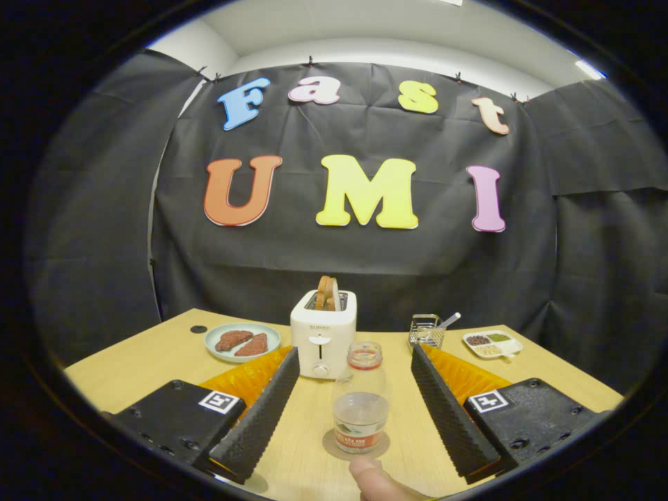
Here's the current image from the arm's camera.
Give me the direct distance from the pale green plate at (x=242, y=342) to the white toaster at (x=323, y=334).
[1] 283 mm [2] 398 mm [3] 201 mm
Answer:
[1]
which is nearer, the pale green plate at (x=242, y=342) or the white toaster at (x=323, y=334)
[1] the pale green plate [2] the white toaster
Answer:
[2]
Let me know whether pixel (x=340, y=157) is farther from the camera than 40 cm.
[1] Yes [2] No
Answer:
[1]
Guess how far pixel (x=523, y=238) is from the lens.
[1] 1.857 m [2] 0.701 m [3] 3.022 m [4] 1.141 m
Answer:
[2]
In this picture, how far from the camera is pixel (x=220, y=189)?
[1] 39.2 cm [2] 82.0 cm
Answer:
[2]
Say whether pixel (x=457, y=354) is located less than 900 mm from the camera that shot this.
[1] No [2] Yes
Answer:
[2]
